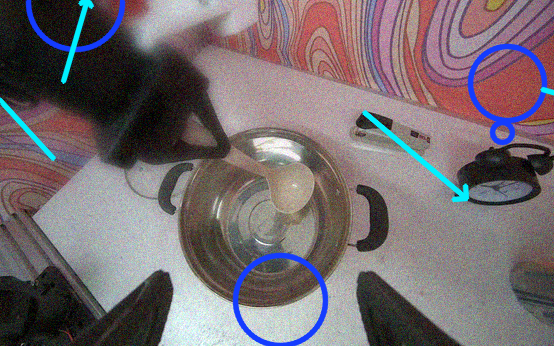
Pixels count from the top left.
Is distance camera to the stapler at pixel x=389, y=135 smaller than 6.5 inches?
nope
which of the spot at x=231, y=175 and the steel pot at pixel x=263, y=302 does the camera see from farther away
the spot at x=231, y=175
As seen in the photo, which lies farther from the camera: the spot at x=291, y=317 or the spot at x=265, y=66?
the spot at x=265, y=66
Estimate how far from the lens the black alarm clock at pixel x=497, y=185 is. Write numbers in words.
twelve inches
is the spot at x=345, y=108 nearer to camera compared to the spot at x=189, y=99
nope
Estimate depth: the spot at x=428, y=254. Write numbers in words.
thirteen inches
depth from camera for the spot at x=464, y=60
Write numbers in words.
sixteen inches
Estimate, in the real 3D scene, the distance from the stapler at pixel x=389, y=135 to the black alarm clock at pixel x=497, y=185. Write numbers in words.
seven inches
